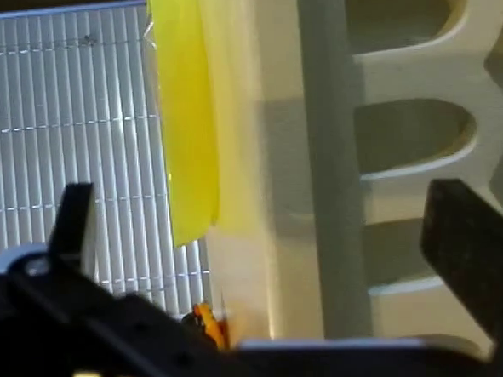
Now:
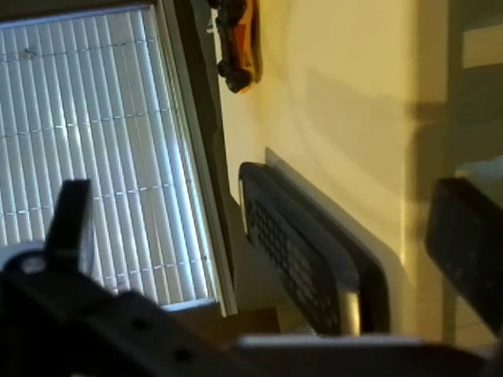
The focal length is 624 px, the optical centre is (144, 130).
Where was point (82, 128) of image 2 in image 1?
[138, 122]
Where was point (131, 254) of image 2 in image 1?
[180, 256]
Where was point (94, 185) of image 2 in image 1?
[147, 183]
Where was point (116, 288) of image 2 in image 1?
[162, 288]
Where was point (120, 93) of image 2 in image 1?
hidden
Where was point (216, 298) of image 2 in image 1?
hidden
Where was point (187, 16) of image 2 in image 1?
hidden
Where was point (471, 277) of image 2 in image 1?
on the gripper
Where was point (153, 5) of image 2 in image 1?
out of view
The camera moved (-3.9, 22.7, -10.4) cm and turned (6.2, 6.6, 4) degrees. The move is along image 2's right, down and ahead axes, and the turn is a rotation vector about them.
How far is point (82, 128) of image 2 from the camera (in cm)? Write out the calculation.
Match in image 1: (138, 122)
Lens distortion: small
Corrected for the turn = (138, 122) rotated by (-6.2, -6.6, -4) degrees = (67, 193)
Parallax in y = 193 - 128 = 65 px
Pixels from centre = 193 - 130 = 63 px
Depth = (focal length · move down - pixels from centre · move ahead) / parallax = (624 · 22.7 - 63 · (-10.4)) / 65 = (14164.8 - (-655.2)) / 65 = 14820 / 65 = 228.0 cm
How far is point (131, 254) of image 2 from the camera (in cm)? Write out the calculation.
Match in image 1: (180, 256)
Lens distortion: small
Corrected for the turn = (180, 256) rotated by (-6.2, -6.6, -4) degrees = (119, 328)
Parallax in y = 328 - 254 = 74 px
Pixels from centre = 328 - 130 = 198 px
Depth = (focal length · move down - pixels from centre · move ahead) / parallax = (624 · 22.7 - 198 · (-10.4)) / 74 = (14164.8 - (-2059.2)) / 74 = 16224 / 74 = 219.2 cm
